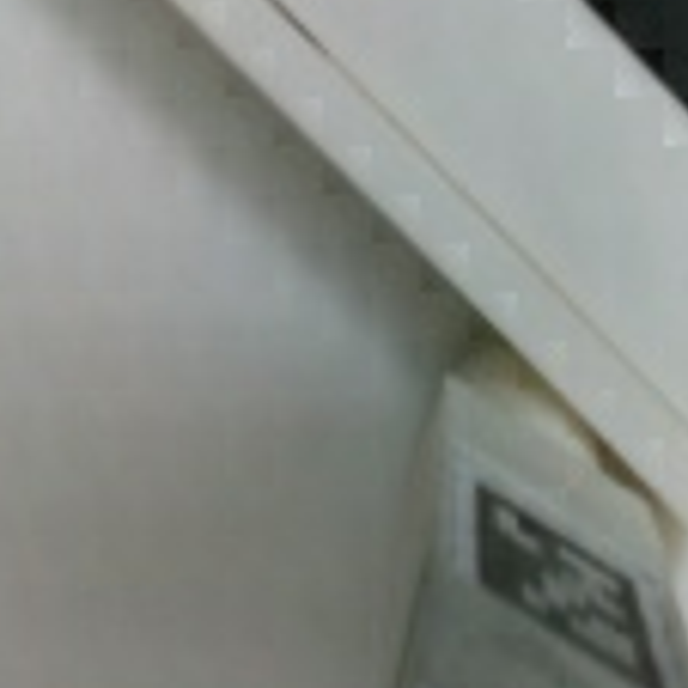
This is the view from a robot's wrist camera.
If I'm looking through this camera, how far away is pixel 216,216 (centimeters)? 16.2
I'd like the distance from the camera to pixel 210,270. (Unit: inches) 6.4
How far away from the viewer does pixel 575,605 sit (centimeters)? 9.8
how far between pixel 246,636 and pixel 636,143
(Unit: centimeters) 8.3
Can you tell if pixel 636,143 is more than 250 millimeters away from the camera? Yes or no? No
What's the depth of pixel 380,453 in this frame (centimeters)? 16.2
